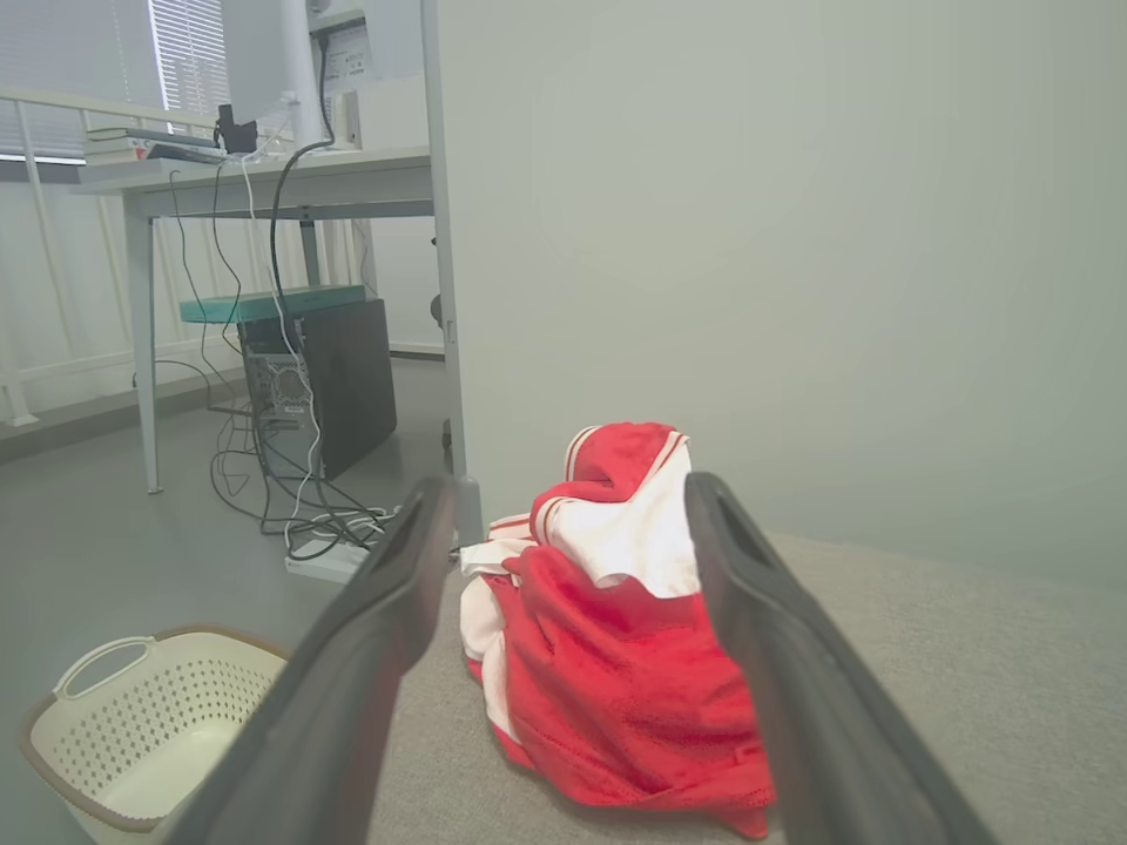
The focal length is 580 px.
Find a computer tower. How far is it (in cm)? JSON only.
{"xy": [348, 359], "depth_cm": 159.8}
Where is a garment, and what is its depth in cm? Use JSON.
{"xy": [619, 702], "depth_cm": 23.6}
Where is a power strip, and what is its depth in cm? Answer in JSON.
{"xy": [331, 567], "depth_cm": 107.7}
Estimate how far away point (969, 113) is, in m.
0.572
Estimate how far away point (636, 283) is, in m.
0.750
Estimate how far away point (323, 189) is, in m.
0.956
